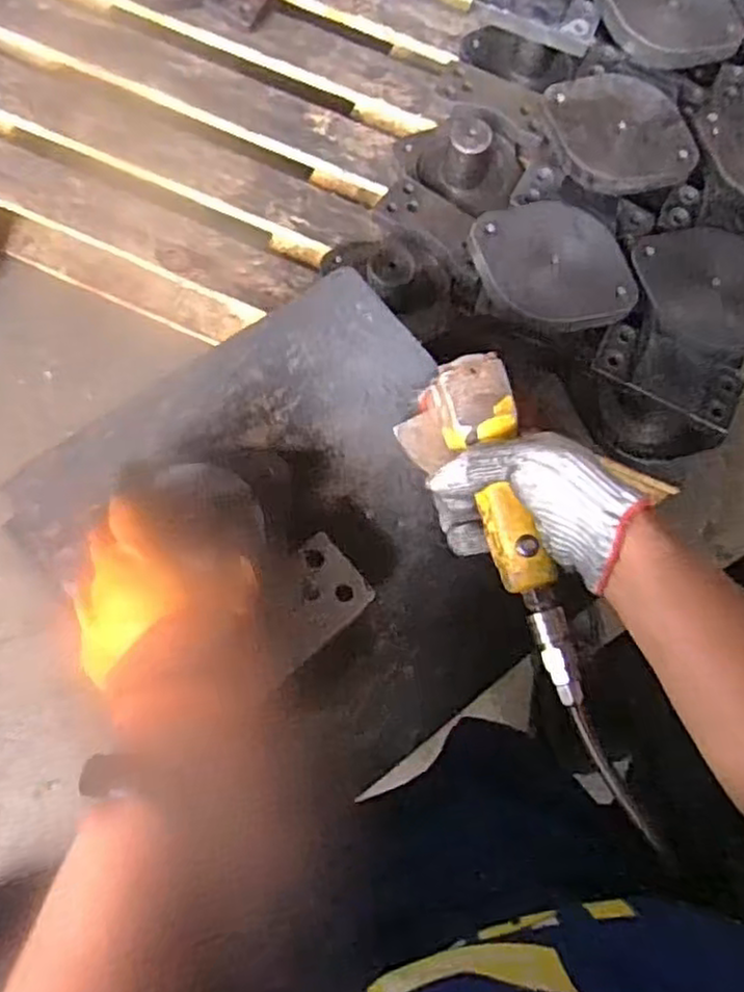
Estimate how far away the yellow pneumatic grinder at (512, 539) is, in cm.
51.7
